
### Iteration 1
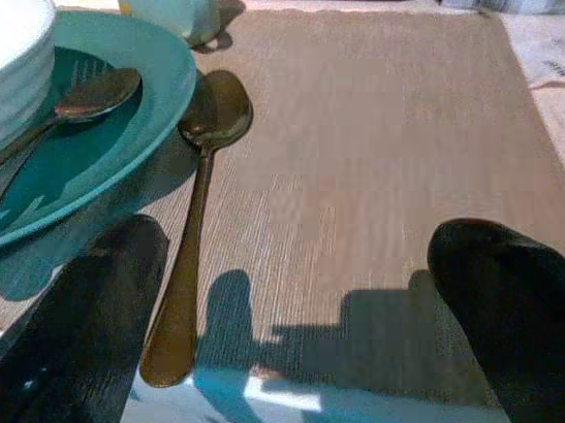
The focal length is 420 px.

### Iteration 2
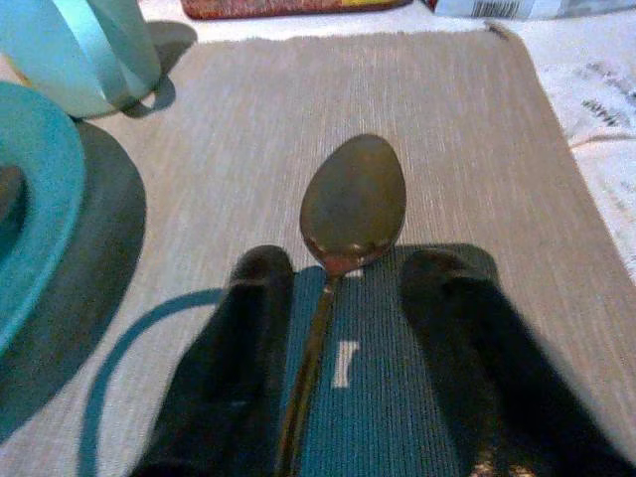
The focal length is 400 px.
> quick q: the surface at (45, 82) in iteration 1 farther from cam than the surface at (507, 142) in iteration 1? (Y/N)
N

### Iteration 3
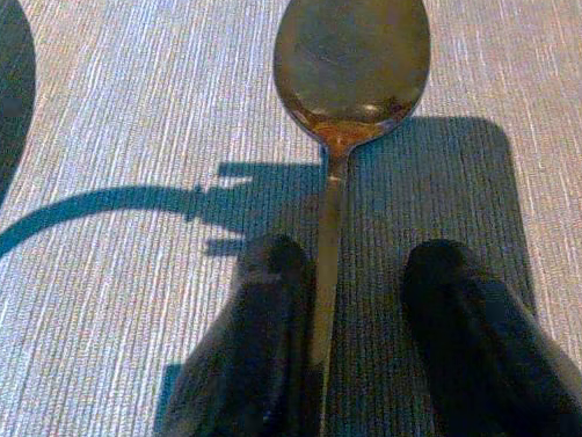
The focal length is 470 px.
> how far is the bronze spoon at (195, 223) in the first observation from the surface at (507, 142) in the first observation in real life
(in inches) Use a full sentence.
The estimated distance from the bronze spoon at (195, 223) in the first observation to the surface at (507, 142) in the first observation is 6.2 inches.
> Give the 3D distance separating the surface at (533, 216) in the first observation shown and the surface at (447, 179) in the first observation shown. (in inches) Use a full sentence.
The real-world distance between the surface at (533, 216) in the first observation shown and the surface at (447, 179) in the first observation shown is approximately 1.5 inches.

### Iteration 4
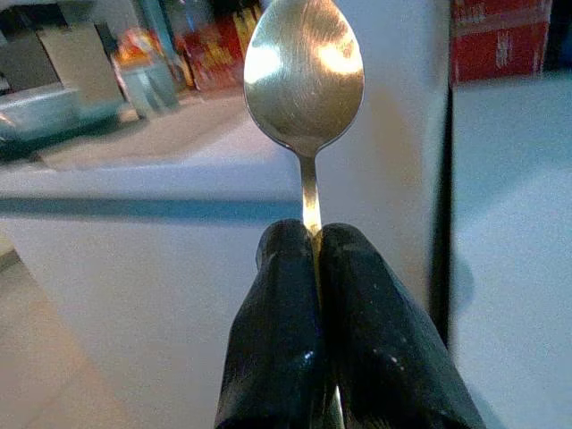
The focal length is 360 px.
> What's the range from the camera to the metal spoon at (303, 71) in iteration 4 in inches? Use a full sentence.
The scene depth at the metal spoon at (303, 71) in iteration 4 is 4.6 inches.
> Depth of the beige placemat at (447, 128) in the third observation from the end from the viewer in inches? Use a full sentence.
The range from the camera to the beige placemat at (447, 128) in the third observation from the end is 7.2 inches.
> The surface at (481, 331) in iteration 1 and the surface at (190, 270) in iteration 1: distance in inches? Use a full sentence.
The surface at (481, 331) in iteration 1 and the surface at (190, 270) in iteration 1 sit about 4.2 inches from each other.
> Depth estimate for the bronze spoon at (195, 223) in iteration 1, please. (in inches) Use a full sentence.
The bronze spoon at (195, 223) in iteration 1 appears at a camera distance of 7.0 inches.
